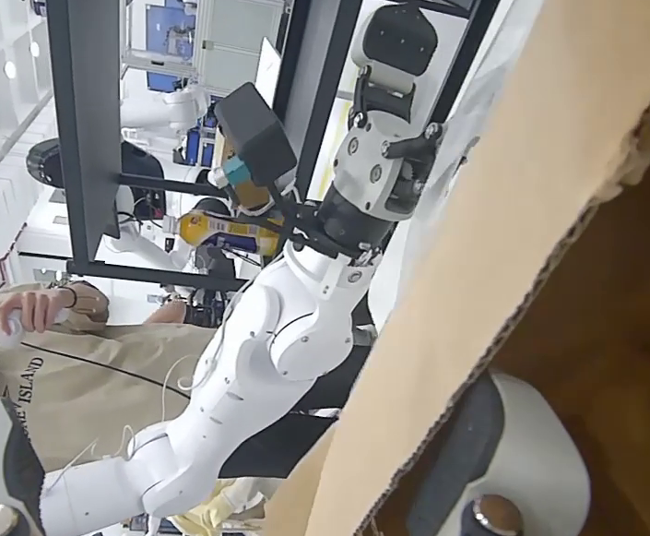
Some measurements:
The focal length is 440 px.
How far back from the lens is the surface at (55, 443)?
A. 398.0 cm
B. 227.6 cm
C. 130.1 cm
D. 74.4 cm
D

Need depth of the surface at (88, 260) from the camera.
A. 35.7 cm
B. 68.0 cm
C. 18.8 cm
B

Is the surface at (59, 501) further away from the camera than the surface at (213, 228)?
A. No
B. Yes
A

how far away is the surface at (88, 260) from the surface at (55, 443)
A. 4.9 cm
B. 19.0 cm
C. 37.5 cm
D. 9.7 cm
C

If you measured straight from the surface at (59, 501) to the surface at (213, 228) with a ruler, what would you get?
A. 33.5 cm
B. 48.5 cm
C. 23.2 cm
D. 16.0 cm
B

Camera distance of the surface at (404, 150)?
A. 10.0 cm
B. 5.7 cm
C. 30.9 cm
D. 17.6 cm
C

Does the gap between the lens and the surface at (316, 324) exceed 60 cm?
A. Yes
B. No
B

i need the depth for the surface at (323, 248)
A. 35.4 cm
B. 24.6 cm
A

